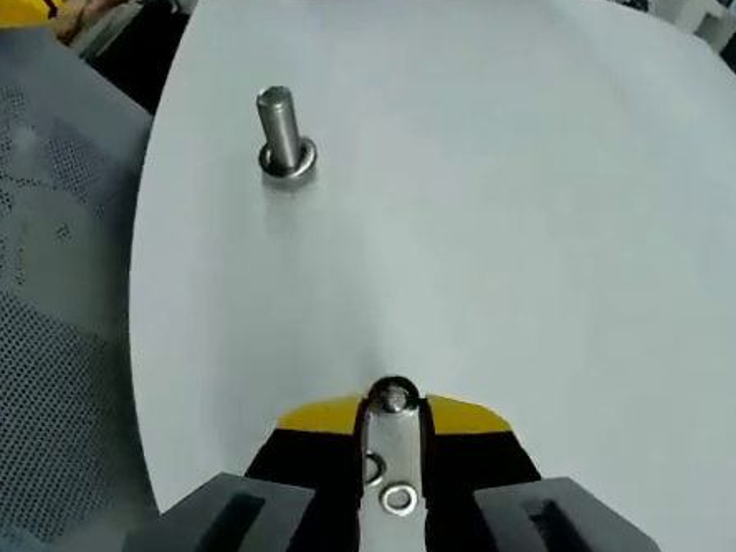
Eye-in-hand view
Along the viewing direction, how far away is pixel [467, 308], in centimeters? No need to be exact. 19
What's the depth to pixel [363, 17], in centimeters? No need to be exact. 30
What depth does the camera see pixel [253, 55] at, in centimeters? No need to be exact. 27
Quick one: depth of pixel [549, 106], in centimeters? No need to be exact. 25
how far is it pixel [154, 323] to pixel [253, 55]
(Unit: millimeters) 256
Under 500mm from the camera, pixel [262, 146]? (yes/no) Yes
